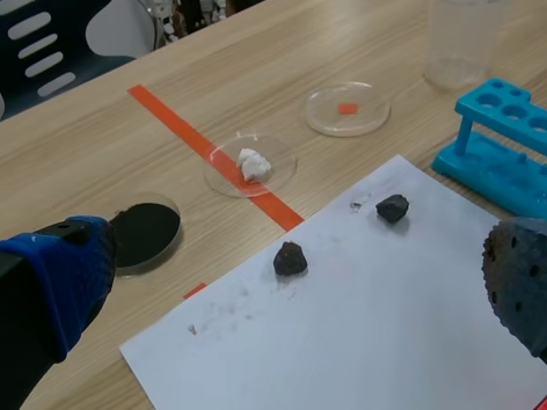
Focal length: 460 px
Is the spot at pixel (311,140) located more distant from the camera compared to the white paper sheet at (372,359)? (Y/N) Y
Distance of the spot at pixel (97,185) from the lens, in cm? 45.7 centimetres
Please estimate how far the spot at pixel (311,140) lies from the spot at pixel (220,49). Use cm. 24.0 centimetres
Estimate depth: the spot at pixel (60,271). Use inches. 3.5 inches
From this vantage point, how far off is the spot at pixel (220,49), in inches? 24.8 inches
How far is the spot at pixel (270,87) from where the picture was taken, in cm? 55.0 centimetres
